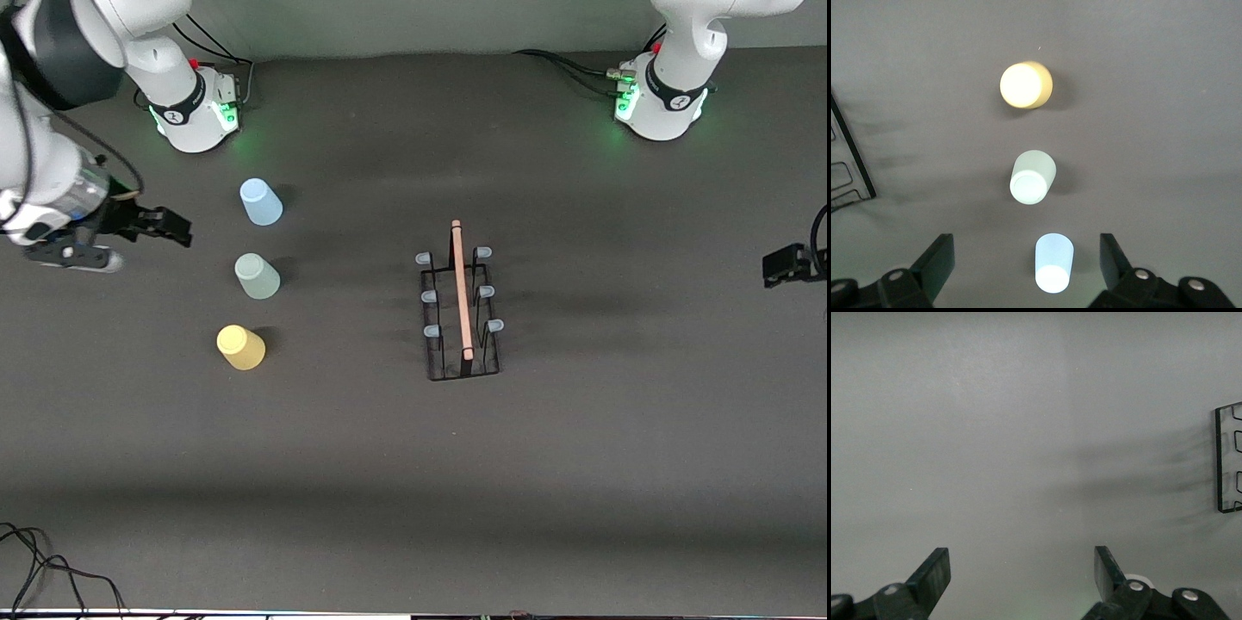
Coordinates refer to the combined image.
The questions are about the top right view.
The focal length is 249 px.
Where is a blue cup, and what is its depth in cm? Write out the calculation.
Location: (1054, 263)
Edges: (1052, 293), (1055, 233)
Apparent size = √((1055 − 1052)² + (293 − 233)²) = 60 px
Real size ≈ 10.7 cm
Distance from the camera = focal length × real size ÷ apparent size = 249 × 10.7 ÷ 60 = 44.4 cm
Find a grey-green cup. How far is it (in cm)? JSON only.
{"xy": [1032, 177], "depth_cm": 36.6}
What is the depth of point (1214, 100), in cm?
39.5
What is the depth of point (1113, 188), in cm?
45.3
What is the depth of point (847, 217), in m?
0.526
